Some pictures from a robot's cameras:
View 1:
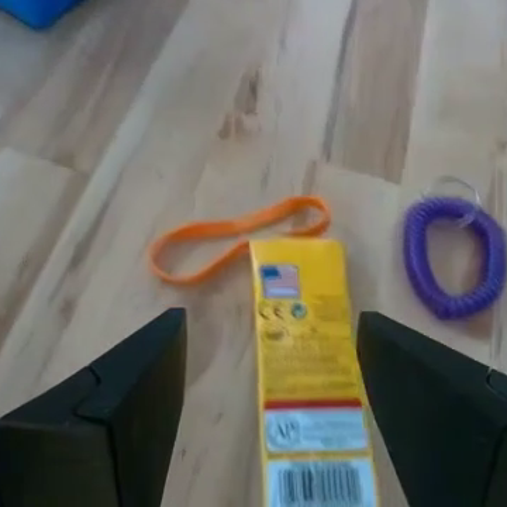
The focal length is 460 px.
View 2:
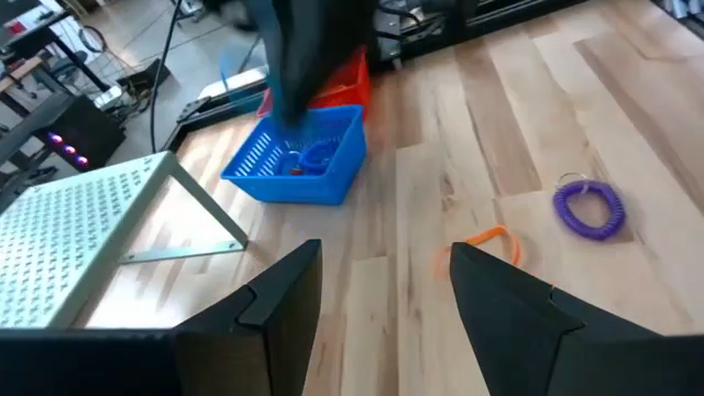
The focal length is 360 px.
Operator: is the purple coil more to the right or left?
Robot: right
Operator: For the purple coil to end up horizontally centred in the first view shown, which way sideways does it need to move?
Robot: left
